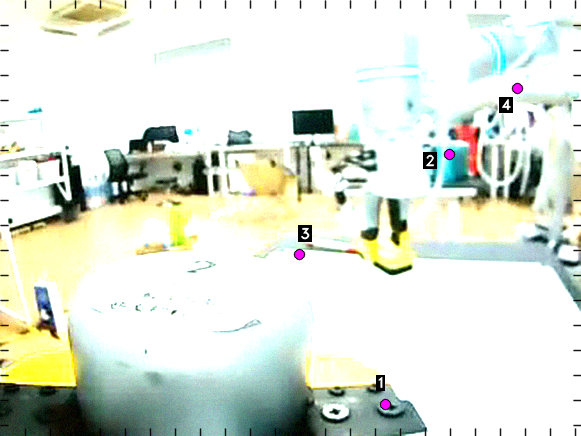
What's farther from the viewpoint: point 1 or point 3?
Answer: point 3
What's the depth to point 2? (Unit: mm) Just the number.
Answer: 1592
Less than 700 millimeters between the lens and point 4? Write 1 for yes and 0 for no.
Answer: 0
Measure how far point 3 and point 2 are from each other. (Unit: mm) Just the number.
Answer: 1113
